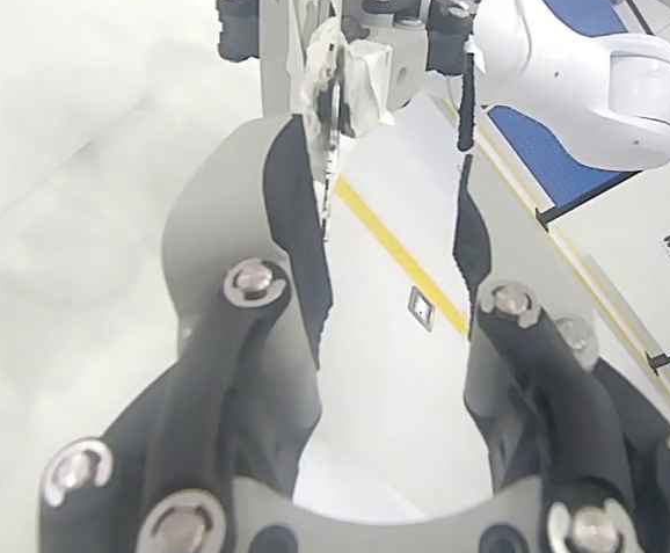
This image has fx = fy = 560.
### Depth reading at the surface at column 89, row 254? Answer in inches. Answer in a sentence.
The depth of the surface at column 89, row 254 is 11.7in.

### Checking: how far is the surface at column 177, row 257 from my camera right now? Answer in inches. Answer in a sentence.
The surface at column 177, row 257 appears at a camera distance of 3.9in.

### the surface at column 63, row 66 vs the surface at column 536, row 329, which is further away
Answer in a sentence.
Measured from the camera, the farther of the surface at column 63, row 66 and the surface at column 536, row 329 is the surface at column 63, row 66.

